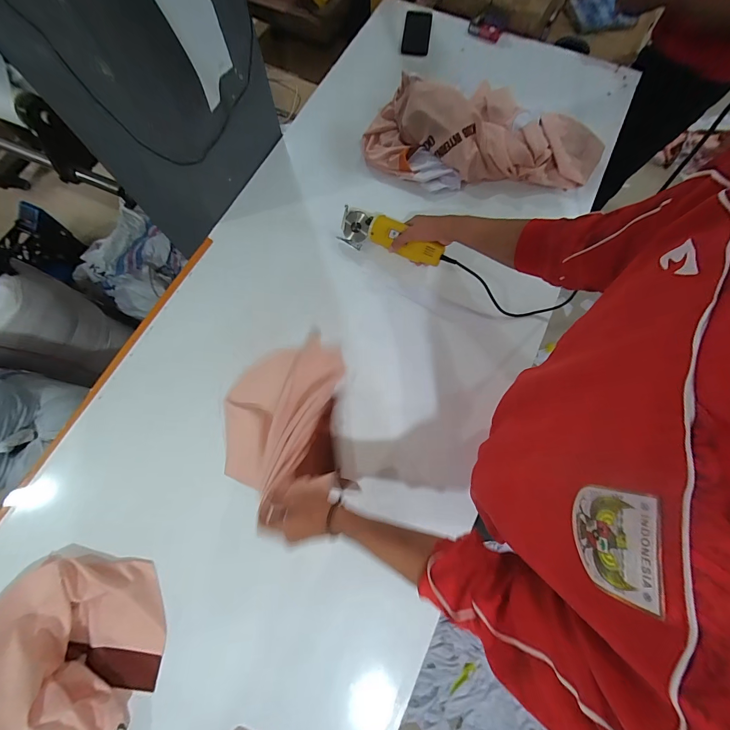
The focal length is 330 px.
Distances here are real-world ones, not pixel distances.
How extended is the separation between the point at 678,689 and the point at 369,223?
2.442 ft

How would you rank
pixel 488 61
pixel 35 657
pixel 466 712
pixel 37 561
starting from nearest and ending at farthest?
pixel 35 657 → pixel 37 561 → pixel 488 61 → pixel 466 712

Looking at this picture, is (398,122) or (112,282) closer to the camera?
(398,122)

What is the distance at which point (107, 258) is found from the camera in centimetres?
122.5

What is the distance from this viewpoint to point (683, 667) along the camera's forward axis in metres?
0.148

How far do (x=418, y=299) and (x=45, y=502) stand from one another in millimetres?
829

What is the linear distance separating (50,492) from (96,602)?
0.745 feet

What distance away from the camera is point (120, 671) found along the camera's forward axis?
1.722 feet

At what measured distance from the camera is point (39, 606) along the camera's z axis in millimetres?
533

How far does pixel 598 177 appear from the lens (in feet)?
2.472

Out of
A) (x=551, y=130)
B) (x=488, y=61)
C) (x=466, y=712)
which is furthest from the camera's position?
(x=466, y=712)

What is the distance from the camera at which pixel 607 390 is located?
24.7 cm

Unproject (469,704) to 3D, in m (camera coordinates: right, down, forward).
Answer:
(0.360, 1.169, 1.124)

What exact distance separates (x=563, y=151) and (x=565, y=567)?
2.840 ft

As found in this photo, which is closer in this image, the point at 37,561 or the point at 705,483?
the point at 705,483

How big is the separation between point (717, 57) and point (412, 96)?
96.6 cm

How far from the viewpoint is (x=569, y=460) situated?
261 millimetres

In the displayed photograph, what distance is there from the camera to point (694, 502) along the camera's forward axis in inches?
6.39

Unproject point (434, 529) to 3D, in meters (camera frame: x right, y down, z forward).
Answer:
(0.123, 0.290, 0.573)

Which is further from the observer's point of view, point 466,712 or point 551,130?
point 466,712

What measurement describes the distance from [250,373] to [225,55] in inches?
24.60

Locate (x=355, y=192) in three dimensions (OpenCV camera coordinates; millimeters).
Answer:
(-24, -418, 790)

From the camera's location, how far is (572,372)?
31.1 centimetres
